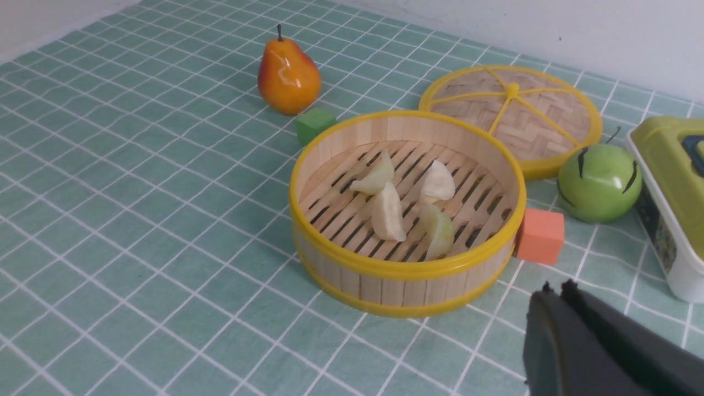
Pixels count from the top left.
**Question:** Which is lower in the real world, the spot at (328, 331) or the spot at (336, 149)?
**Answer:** the spot at (328, 331)

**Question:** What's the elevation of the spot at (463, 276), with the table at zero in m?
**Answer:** ~0.04 m

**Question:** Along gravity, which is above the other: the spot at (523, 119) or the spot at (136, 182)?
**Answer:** the spot at (523, 119)

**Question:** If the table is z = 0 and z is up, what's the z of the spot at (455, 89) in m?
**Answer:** ~0.03 m

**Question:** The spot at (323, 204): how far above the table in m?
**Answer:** ~0.03 m

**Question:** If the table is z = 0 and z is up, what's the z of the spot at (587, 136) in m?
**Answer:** ~0.02 m

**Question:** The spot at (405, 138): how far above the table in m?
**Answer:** ~0.04 m

